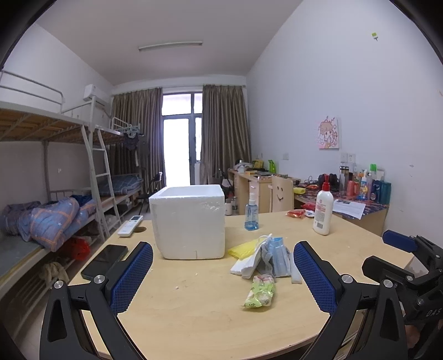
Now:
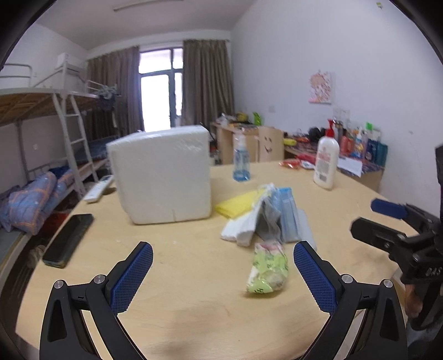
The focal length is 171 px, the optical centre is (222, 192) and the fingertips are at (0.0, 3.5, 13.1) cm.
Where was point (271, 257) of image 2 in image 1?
[263, 284]
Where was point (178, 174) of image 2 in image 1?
[201, 225]
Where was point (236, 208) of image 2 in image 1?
[243, 252]
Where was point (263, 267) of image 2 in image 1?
[257, 290]
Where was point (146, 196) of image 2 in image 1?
[176, 239]
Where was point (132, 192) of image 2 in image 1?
[165, 235]
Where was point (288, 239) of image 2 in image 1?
[280, 275]
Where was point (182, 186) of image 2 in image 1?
[203, 234]
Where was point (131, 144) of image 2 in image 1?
[167, 200]
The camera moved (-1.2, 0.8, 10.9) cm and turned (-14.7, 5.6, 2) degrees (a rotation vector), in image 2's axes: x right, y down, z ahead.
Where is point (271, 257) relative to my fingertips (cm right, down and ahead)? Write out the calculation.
In image 1: (263, 284)
Lens distortion: too large to triangulate
Estimated depth ≈ 18.8 cm
Right of the camera ≈ 5.8 cm
Down from the camera ≈ 7.8 cm
From the fingertips = (right, down, depth) - fingertips = (5.8, 7.8, 18.8) - (0.0, 3.5, 13.1) = (5.8, 4.3, 5.7) cm
Would the fingertips close on that exact spot? no
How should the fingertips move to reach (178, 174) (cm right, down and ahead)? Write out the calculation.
In image 1: (201, 225)
Lens distortion: small
Corrected for the turn = (201, 225) rotated by (14.7, -5.6, -2) degrees = (185, 182)
Disparity in y = 182 - 174 = 8 px, too small to triangulate
Estimated depth ≈ 27.3 cm
Right of the camera ≈ -7.2 cm
Down from the camera ≈ -3.1 cm
From the fingertips = (right, down, depth) - fingertips = (-7.2, -3.1, 27.3) - (0.0, 3.5, 13.1) = (-7.2, -6.6, 14.2) cm
Would the fingertips close on that exact spot? no
